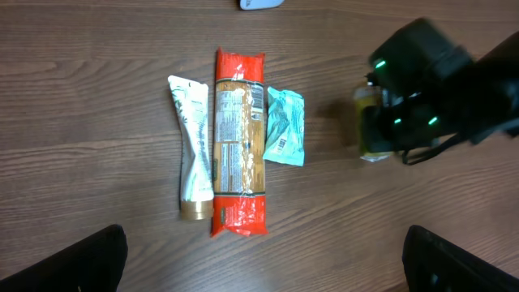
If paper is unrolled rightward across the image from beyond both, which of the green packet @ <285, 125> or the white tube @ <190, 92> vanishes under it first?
the white tube
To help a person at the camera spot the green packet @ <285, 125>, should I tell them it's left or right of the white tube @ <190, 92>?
right
